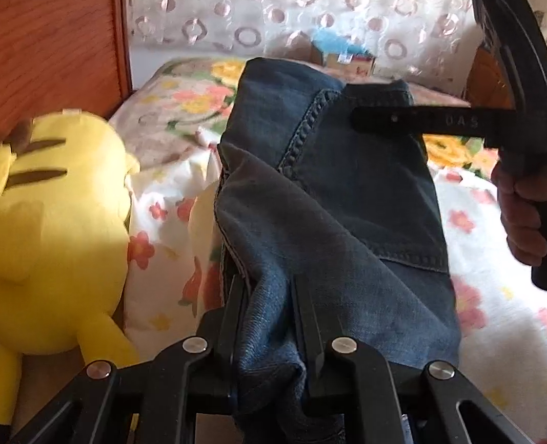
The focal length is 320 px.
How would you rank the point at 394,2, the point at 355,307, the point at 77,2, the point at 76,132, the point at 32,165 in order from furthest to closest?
the point at 394,2 → the point at 77,2 → the point at 76,132 → the point at 32,165 → the point at 355,307

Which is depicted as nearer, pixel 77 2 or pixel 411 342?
pixel 411 342

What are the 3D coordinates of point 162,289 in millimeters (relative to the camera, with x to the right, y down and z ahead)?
(-140, 86, 381)

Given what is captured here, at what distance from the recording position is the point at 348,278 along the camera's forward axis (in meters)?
0.127

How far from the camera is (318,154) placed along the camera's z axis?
0.184 metres

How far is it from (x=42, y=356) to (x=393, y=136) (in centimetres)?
48.4

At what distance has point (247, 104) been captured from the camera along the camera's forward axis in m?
0.191

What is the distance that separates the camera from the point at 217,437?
0.143 metres

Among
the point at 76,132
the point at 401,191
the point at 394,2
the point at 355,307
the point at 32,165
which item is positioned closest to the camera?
the point at 355,307

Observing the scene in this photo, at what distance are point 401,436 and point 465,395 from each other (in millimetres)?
22

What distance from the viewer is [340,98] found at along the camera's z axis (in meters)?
0.204

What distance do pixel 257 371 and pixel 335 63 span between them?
1799 millimetres

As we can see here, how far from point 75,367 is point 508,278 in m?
0.492

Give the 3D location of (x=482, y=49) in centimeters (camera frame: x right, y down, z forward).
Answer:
(144.4, -116.5, 159.8)

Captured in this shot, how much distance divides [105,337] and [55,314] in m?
0.067

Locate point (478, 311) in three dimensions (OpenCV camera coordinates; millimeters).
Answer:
(150, 67, 193)

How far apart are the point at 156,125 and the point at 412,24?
1.758 metres

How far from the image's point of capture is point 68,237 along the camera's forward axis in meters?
0.323

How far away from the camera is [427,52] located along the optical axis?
1.691m

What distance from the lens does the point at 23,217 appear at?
0.848ft

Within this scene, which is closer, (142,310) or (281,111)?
(281,111)

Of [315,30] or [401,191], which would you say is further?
[315,30]

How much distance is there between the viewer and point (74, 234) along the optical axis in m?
0.332
